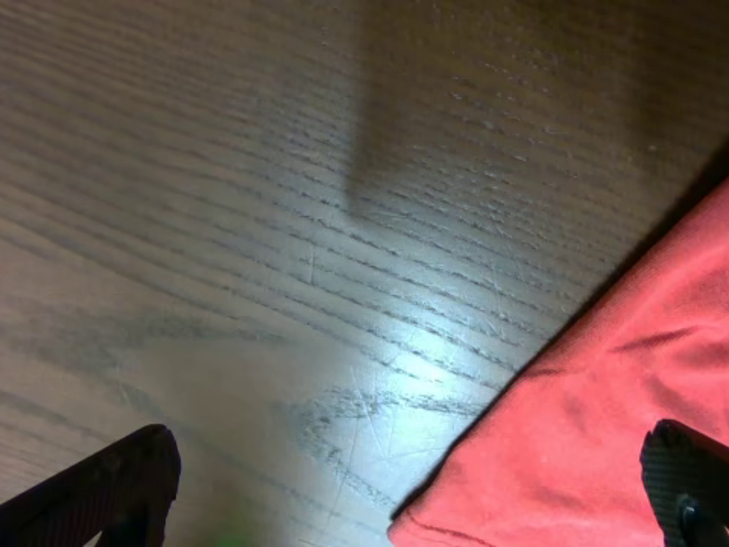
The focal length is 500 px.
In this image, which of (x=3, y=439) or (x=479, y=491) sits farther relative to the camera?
(x=3, y=439)

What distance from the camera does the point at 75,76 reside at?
156mm

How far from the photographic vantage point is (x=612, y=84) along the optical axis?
0.13 meters

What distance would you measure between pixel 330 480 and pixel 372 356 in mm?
63

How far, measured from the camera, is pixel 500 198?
144mm

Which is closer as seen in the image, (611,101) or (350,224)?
(611,101)

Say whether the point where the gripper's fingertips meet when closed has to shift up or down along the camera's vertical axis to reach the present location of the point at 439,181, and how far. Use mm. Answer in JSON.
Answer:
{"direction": "up", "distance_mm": 61}

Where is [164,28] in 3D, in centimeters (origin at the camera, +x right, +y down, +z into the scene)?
(-5.6, -7.0, 14.5)

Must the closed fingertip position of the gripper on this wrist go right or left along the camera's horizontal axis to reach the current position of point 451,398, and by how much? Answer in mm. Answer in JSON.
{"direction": "right", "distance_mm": 23}

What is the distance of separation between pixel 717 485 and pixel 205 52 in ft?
0.51

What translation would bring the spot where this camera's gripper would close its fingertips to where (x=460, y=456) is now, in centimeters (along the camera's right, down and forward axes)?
(2.8, 3.4, 8.6)

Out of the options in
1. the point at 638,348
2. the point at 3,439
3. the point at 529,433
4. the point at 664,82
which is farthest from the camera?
the point at 3,439

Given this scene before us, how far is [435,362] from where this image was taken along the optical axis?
0.558 feet

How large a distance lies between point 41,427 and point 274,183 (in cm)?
15.6

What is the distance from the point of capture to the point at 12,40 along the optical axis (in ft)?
0.51

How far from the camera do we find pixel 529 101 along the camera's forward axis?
0.13m

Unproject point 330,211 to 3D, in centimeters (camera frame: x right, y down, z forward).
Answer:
(-1.0, -1.9, 15.6)

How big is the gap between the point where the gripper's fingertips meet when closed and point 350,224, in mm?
80

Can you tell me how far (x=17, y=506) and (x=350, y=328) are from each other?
0.11 m

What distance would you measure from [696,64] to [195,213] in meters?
0.15

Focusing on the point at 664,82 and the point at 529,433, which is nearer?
the point at 664,82

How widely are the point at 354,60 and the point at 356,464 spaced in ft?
0.48

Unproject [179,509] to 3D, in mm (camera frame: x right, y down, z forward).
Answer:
(-81, 104, 224)

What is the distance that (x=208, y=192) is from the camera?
162mm

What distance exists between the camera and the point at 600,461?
0.17m

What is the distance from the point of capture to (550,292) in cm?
15.2

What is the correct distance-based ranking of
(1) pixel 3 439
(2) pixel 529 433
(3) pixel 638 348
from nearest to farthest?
(3) pixel 638 348
(2) pixel 529 433
(1) pixel 3 439
